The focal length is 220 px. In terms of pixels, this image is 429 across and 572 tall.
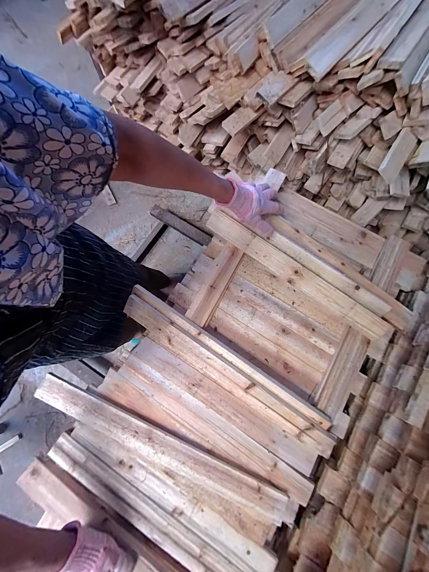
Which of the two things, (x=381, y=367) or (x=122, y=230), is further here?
(x=122, y=230)

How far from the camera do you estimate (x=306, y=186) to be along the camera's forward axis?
2.466 ft

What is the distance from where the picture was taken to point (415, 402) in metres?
0.395

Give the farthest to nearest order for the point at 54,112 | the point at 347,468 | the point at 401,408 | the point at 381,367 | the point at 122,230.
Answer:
the point at 122,230
the point at 381,367
the point at 347,468
the point at 401,408
the point at 54,112

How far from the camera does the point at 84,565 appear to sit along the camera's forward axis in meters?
0.373

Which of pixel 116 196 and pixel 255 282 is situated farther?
pixel 116 196

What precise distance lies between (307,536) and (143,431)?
1.254 feet

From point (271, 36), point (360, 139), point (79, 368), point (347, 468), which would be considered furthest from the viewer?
point (79, 368)

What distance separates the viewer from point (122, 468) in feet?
1.536

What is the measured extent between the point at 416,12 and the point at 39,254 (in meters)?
0.978

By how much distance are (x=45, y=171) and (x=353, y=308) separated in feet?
1.935

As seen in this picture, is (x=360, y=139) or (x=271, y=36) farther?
(x=360, y=139)

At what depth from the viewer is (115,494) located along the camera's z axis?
1.517ft

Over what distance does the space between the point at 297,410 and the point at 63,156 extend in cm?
57.3

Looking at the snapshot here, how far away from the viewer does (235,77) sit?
0.631 meters

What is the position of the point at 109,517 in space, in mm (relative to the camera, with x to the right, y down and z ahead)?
(-219, 483, 459)

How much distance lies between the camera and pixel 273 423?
49.8 centimetres

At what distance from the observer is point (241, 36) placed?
1.968 ft

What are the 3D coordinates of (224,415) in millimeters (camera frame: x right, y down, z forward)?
(23, 296, 504)

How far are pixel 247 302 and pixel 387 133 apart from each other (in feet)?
1.887

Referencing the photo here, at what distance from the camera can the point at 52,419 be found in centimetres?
113.3

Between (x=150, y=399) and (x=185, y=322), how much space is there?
0.193m

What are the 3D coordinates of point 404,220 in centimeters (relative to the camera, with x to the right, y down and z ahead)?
(64.3, -22.2, 74.4)
